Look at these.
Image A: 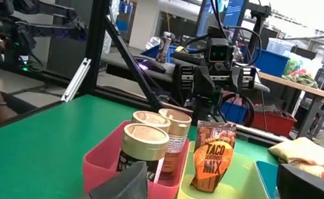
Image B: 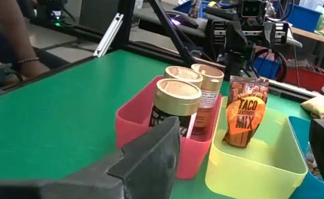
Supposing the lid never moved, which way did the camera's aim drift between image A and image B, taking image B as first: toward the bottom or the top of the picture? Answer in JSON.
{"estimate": "the top"}

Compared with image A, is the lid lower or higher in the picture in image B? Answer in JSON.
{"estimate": "higher"}

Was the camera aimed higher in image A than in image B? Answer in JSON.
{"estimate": "yes"}

